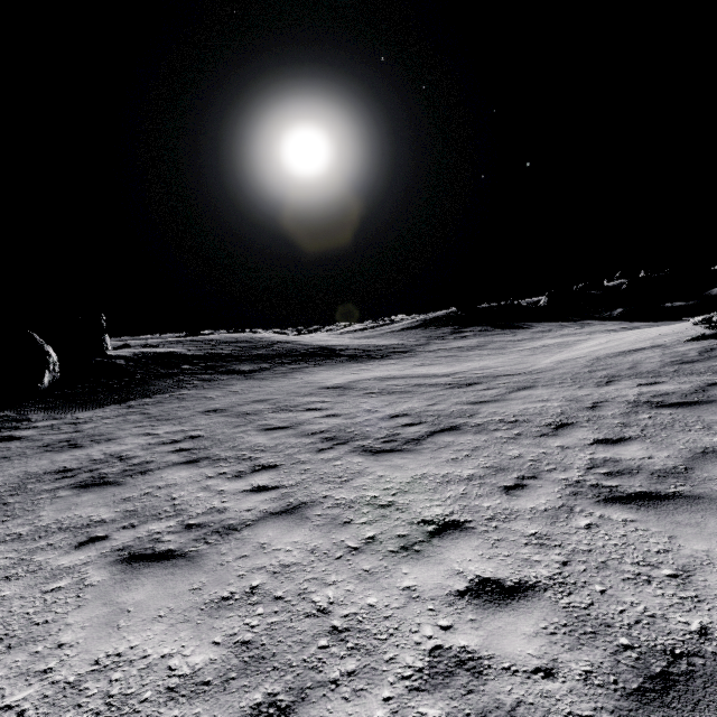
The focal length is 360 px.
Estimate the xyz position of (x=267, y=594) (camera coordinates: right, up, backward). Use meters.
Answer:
(-0.87, -2.24, -3.41)

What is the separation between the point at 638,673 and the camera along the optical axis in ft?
7.27

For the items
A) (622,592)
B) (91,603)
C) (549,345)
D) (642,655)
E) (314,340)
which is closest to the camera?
(642,655)

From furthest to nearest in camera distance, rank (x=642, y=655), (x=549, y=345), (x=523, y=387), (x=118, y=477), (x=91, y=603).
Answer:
1. (x=549, y=345)
2. (x=523, y=387)
3. (x=118, y=477)
4. (x=91, y=603)
5. (x=642, y=655)

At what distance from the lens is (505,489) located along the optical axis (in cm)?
486

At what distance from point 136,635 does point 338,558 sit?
6.15 ft

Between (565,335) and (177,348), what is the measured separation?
2805 centimetres

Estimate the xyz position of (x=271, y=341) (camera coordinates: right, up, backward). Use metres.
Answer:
(-7.64, 1.53, -31.56)

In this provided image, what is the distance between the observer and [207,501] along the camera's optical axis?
5832 millimetres

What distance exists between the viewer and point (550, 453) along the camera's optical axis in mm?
5840

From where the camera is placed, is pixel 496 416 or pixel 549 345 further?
pixel 549 345

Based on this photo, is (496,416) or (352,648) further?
(496,416)

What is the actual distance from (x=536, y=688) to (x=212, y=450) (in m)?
7.99

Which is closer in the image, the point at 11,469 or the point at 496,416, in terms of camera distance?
the point at 496,416

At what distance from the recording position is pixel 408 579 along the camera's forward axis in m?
3.34

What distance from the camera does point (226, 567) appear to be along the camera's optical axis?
3930 millimetres

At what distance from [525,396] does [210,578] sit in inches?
342

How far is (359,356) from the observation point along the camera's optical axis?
915 inches

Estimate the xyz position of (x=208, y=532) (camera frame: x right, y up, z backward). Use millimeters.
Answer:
(-1993, -2321, -4777)

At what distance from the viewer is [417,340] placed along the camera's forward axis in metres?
30.4

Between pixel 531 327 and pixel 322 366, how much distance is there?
2046 centimetres

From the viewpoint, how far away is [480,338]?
2791cm

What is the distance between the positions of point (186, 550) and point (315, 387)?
445 inches
